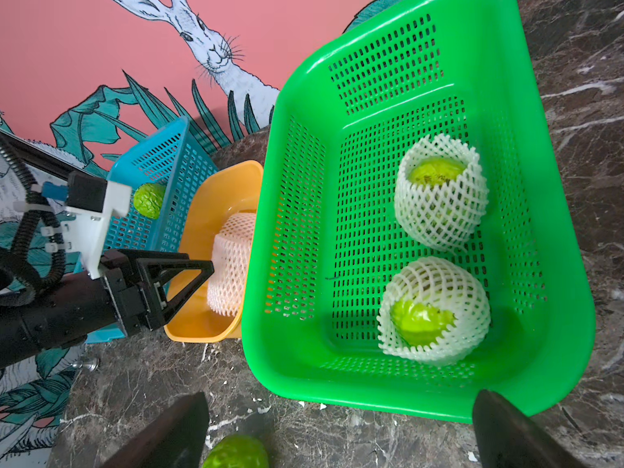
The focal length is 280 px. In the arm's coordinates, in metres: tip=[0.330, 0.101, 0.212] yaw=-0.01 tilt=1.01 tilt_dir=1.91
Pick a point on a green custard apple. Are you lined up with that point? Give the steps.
Green custard apple: at (419, 321)
Going straight down, the gripper lands at: (413, 403)
Offset right in the image ≈ 0.010 m
Offset up in the image ≈ 0.048 m
Image right, in the arm's axes = (cos(yaw), sin(yaw)) = (cos(-0.01), sin(-0.01)) = (1.000, -0.010)
Image up, in the arm's axes = (-sin(yaw), cos(yaw)) = (0.010, 1.000)
Move = offset right × image right + offset up × image up = 0.010 × (1.000, -0.010) + 0.048 × (0.010, 1.000) = (0.010, 0.048) m
Target = tip + move = (0.330, 0.101) + (0.010, 0.048) = (0.340, 0.149) m
Distance to move = √(0.010² + 0.048²) = 0.049 m
Lined up (within 0.02 m)? 0.049 ≥ 0.02, so no
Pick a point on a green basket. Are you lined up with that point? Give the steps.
Green basket: at (430, 70)
Going straight down, the gripper lands at: (413, 403)
Offset right in the image ≈ 0.050 m
Offset up in the image ≈ 0.341 m
Image right, in the arm's axes = (cos(yaw), sin(yaw)) = (cos(-0.01), sin(-0.01)) = (1.000, -0.010)
Image up, in the arm's axes = (-sin(yaw), cos(yaw)) = (0.010, 1.000)
Move = offset right × image right + offset up × image up = 0.050 × (1.000, -0.010) + 0.341 × (0.010, 1.000) = (0.053, 0.341) m
Target = tip + move = (0.330, 0.101) + (0.053, 0.341) = (0.383, 0.442) m
Distance to move = √(0.053² + 0.341²) = 0.345 m
Lined up (within 0.02 m)? 0.345 ≥ 0.02, so no
